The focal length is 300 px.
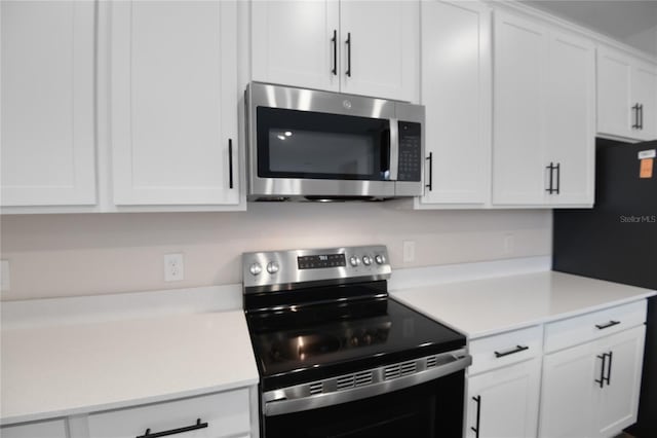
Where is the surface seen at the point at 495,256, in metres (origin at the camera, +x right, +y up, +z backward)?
(1.12, -0.25, -2.00)

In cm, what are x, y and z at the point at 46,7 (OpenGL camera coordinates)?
(-88, 66, -92)

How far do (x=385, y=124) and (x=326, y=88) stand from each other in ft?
0.94

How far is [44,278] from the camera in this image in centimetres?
117

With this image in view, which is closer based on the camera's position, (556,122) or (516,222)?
(556,122)

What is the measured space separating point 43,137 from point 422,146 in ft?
4.53

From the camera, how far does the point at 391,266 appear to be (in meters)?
1.70

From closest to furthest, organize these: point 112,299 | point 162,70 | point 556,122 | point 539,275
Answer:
point 162,70
point 112,299
point 556,122
point 539,275

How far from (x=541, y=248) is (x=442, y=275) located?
915mm

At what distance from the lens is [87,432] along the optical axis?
0.76 meters

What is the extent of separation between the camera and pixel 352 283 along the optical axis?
151 cm

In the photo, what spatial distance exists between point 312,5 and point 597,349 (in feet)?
6.81

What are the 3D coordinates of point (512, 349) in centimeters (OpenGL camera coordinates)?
(75, -53, -121)

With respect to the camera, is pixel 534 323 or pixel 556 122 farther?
pixel 556 122

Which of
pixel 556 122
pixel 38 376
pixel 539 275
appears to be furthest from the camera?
pixel 539 275

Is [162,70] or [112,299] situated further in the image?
[112,299]

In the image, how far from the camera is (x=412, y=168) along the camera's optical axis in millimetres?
1320

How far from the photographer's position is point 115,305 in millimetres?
1241

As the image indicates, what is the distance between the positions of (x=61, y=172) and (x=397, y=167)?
47.8 inches

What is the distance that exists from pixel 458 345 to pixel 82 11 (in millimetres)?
1709

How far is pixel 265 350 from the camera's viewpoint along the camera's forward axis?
1.01m

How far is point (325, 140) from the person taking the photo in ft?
3.92

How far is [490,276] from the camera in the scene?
1950 mm
